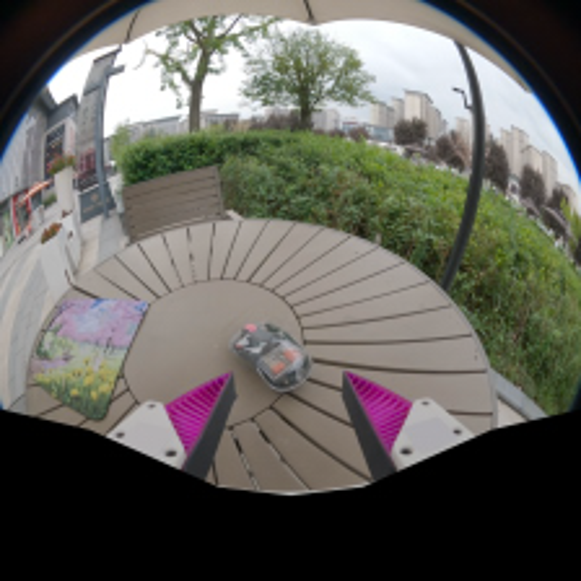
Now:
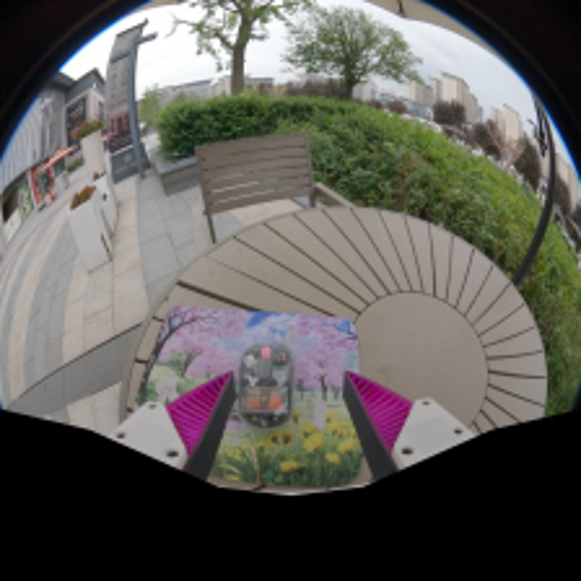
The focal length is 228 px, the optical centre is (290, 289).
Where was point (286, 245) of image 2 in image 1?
[141, 256]
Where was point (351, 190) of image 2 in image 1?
[291, 218]
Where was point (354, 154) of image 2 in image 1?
[294, 182]
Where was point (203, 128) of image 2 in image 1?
[157, 168]
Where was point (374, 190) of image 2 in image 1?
[311, 214]
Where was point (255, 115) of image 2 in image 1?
[206, 153]
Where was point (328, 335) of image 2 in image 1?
[127, 313]
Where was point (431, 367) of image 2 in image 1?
[203, 341]
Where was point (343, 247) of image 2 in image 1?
[181, 252]
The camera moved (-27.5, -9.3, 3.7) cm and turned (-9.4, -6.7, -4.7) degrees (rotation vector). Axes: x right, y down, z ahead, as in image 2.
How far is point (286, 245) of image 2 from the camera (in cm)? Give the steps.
In image 1: (141, 256)
Lens distortion: too large to triangulate
Estimated depth ≈ 42.1 cm
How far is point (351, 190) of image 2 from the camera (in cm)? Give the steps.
In image 1: (291, 218)
Lens distortion: too large to triangulate
Estimated depth ≈ 207.9 cm
